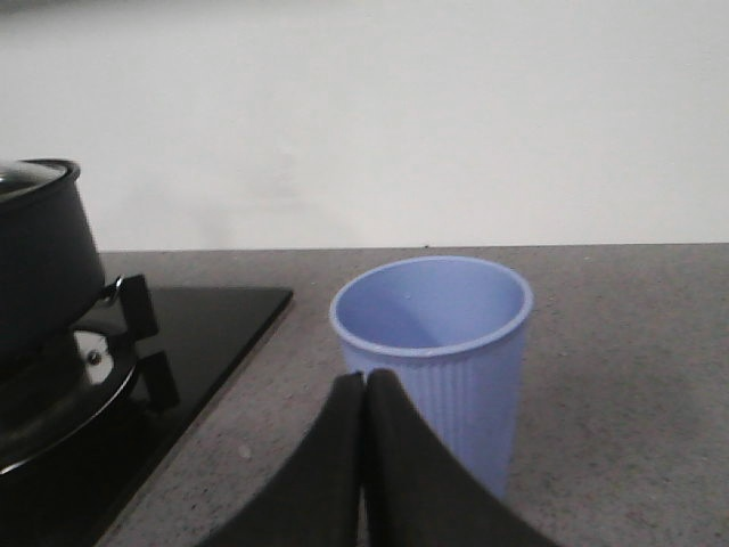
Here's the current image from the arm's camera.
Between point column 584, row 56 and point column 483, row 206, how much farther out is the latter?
74 mm

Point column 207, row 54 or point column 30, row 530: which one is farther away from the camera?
point column 207, row 54

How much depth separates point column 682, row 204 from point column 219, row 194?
116 mm

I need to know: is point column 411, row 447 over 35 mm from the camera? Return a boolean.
true

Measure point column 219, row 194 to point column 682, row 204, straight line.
441 mm

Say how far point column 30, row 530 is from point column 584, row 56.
483 mm

